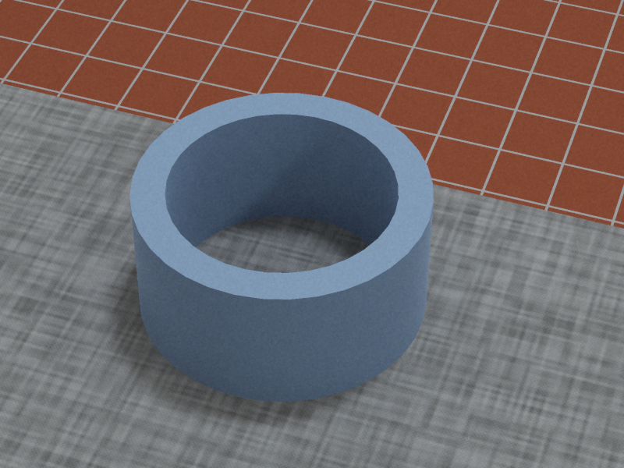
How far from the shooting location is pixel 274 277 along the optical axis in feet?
1.791

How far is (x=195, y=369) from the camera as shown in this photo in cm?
57.5

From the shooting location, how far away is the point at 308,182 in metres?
0.622

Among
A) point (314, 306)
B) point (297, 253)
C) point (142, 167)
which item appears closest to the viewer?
point (314, 306)

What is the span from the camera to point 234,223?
0.631m

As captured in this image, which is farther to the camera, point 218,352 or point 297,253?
point 297,253

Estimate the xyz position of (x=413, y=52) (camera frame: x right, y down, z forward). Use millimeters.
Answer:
(96, -172, 1675)

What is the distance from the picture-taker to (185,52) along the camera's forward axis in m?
1.673

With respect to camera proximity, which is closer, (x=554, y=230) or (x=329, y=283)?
(x=329, y=283)

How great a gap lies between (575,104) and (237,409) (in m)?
1.098

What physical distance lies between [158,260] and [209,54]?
113.3cm

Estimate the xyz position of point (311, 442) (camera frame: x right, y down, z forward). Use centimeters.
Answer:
(0.0, 6.6, 56.1)

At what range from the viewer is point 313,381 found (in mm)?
568

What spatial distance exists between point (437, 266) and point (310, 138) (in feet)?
0.208

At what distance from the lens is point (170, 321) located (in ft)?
1.865

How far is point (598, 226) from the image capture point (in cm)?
63.2

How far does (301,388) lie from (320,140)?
0.297 feet

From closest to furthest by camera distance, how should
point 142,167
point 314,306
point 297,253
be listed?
1. point 314,306
2. point 142,167
3. point 297,253

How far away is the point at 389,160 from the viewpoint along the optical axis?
1.920 feet

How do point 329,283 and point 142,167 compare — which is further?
point 142,167

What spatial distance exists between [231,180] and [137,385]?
3.30 inches

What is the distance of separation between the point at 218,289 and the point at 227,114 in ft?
0.273

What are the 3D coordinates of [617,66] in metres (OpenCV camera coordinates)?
(0.287, -0.157, 1.661)
